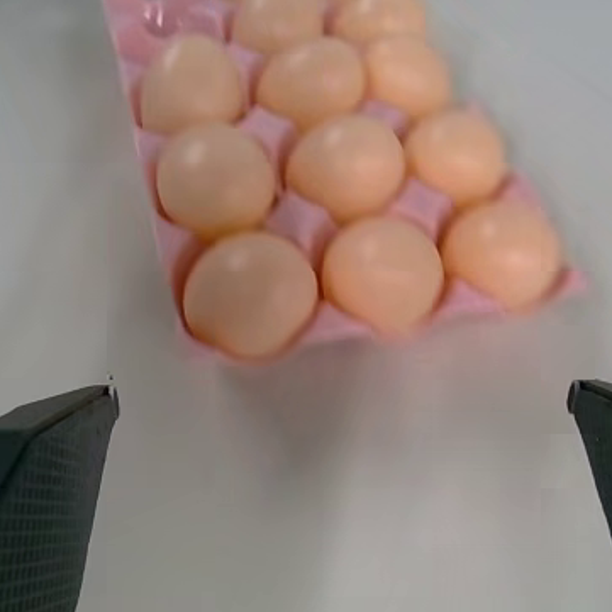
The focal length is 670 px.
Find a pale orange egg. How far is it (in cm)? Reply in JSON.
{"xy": [344, 166], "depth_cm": 21.5}
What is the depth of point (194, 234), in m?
0.211
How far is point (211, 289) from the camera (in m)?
0.192
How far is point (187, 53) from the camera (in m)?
0.237
